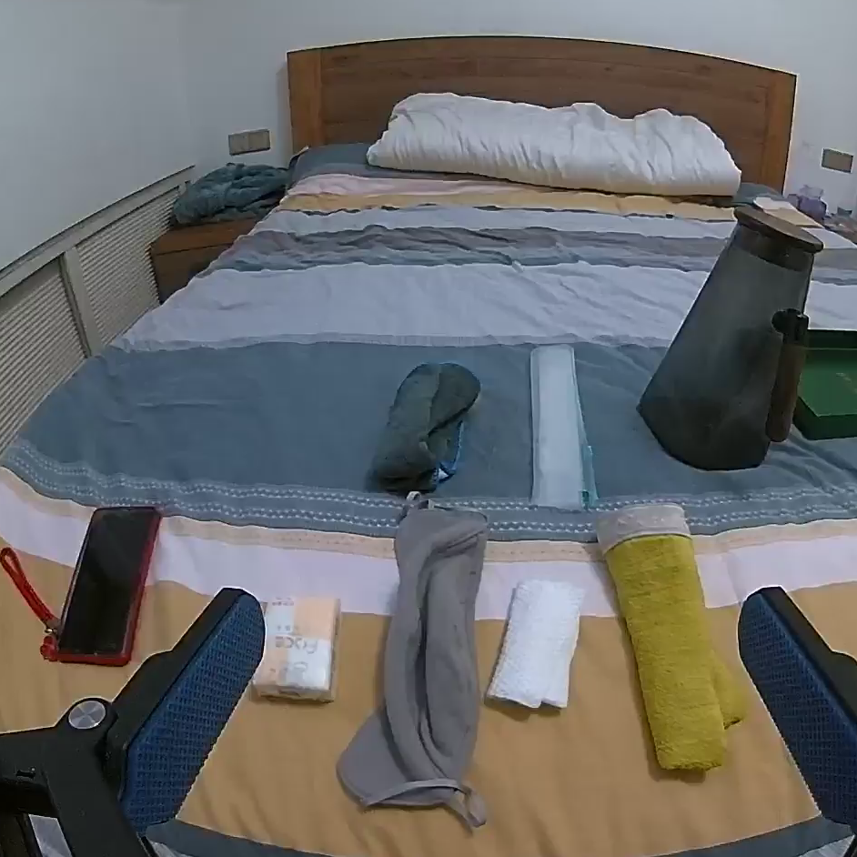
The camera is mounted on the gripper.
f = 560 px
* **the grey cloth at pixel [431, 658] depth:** 32.4 centimetres
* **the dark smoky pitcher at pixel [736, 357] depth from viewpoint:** 46.4 centimetres
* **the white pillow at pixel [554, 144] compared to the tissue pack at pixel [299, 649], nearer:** the tissue pack
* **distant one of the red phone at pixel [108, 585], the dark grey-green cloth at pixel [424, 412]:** the dark grey-green cloth
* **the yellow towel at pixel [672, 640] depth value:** 31.5 centimetres
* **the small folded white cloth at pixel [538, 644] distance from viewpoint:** 33.4 centimetres
